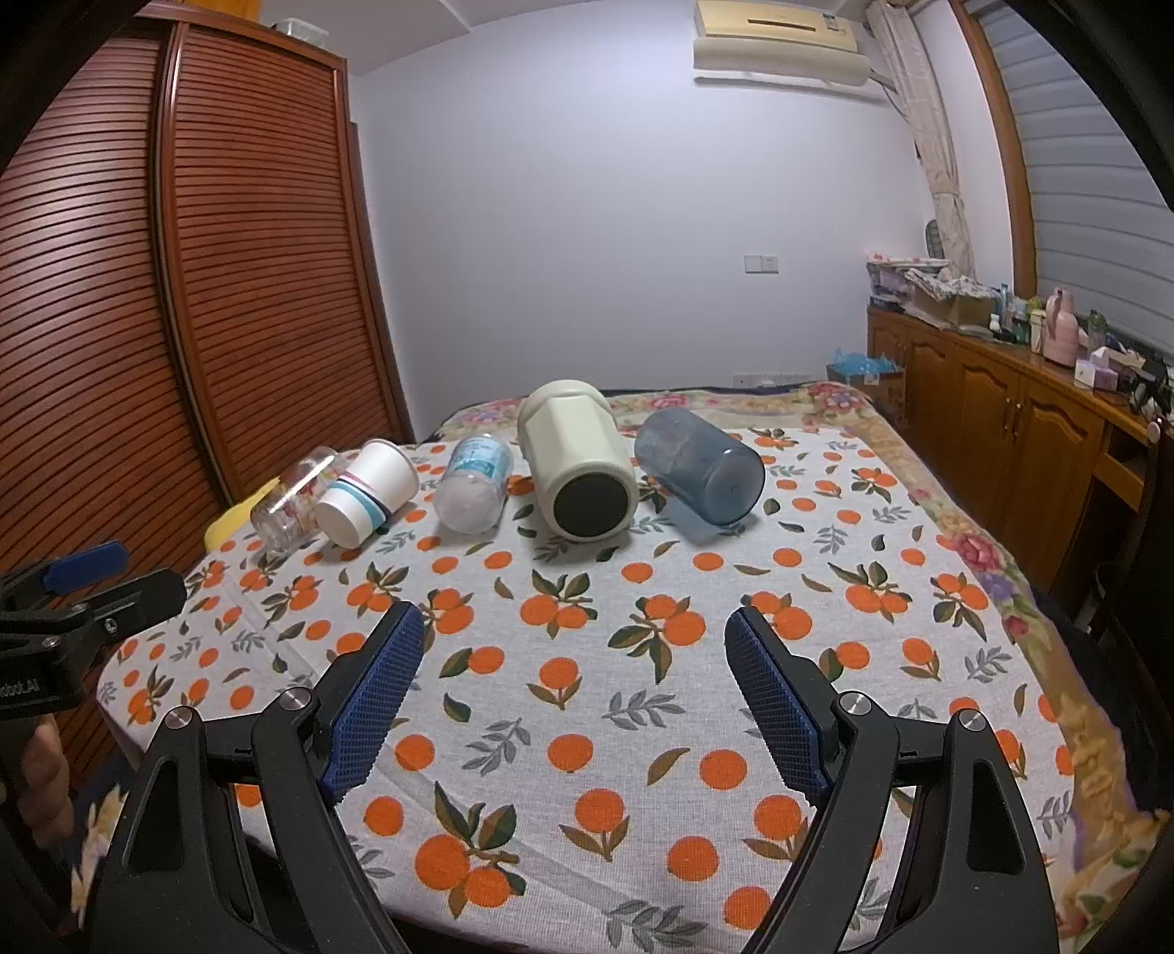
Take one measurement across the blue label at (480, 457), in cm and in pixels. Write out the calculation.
Physical size ~ 5.1 cm
Edge pixels: (454, 452), (512, 464)
Size in the image = sqrt((512 - 454)**2 + (464 - 452)**2) = 59 px
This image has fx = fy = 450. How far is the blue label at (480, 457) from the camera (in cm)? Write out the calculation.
Depth = focal length * physical size / size in the image = 450 * 5.1 / 59 = 38.9 cm
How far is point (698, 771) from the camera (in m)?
0.16
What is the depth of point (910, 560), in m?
0.25
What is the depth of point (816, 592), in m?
0.25
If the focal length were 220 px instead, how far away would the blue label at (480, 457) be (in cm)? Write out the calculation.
Depth = focal length * physical size / size in the image = 220 * 5.1 / 59 = 19.0 cm
